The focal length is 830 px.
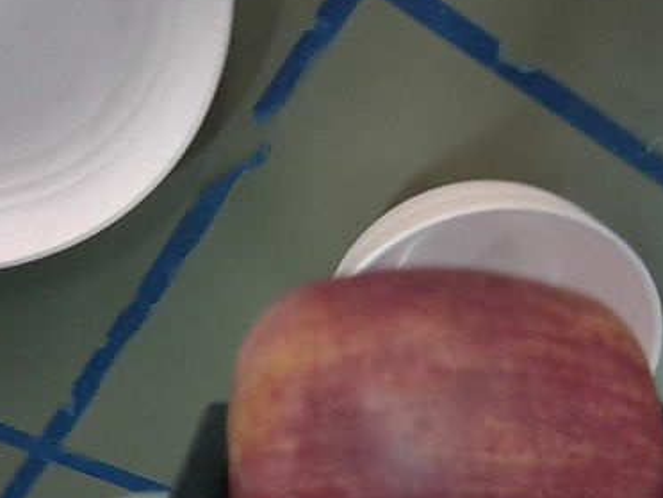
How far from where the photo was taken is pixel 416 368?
0.12 meters

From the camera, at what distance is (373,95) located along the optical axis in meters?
0.29

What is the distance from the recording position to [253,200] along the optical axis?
1.000 feet

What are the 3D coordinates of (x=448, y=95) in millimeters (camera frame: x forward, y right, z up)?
(286, 40, 53)

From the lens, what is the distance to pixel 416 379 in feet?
0.40

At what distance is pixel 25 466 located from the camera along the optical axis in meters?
0.36

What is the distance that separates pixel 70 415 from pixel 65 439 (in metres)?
0.01

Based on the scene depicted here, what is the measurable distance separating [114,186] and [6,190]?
1.58 inches

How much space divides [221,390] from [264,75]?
5.38 inches

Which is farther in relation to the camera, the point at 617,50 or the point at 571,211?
the point at 617,50

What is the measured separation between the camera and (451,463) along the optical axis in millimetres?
114

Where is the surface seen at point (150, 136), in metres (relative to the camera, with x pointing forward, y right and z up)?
(0.268, -0.057, 0.036)

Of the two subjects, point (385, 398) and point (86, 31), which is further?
point (86, 31)

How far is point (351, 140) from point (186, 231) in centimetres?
7.0

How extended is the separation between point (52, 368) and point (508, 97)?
20.6 cm

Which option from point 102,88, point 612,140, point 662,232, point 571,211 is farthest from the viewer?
point 662,232

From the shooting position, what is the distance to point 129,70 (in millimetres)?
270

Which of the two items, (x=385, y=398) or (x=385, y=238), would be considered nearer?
(x=385, y=398)

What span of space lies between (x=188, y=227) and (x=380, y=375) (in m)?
0.20

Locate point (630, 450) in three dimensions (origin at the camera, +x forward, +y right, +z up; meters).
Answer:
(0.120, 0.043, -0.029)

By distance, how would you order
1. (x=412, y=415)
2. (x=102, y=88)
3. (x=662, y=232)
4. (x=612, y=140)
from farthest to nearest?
(x=662, y=232) → (x=612, y=140) → (x=102, y=88) → (x=412, y=415)

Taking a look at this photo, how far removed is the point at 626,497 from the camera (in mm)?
117

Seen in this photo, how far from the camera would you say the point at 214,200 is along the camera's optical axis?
11.96 inches
